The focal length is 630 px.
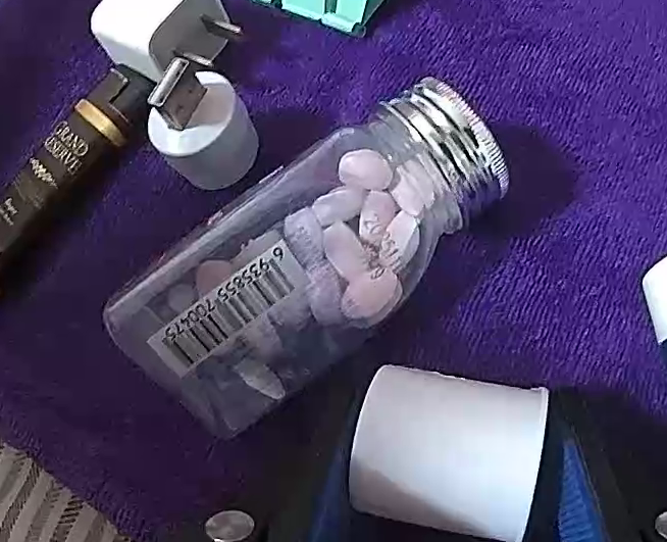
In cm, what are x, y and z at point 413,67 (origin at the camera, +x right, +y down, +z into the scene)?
(2.0, -5.4, 15.9)

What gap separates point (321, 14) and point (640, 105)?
0.091 metres

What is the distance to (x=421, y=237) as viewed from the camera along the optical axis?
12.0 centimetres

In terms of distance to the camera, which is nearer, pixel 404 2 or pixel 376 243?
pixel 376 243

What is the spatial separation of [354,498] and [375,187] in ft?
0.189

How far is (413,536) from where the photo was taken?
120 mm

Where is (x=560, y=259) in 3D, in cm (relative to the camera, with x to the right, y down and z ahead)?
(5.0, -0.2, 13.3)

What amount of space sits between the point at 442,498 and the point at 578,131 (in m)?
0.095

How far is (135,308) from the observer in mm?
113

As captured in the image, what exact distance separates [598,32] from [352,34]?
0.068 m

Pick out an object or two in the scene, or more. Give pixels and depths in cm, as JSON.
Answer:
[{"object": "pill bottle", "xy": [297, 257], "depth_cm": 11.9}, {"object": "purple towel", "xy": [645, 13], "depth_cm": 14.9}, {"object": "white cylinder", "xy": [449, 453], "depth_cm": 9.9}]

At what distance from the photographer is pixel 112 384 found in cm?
14.8

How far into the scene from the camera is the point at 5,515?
0.486 feet

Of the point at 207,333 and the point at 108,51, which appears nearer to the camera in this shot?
the point at 207,333

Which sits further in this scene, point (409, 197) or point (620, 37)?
point (620, 37)

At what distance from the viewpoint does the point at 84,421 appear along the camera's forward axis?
0.135 meters

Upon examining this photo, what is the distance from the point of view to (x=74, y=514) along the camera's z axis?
0.473ft

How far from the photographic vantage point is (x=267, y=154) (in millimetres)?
160
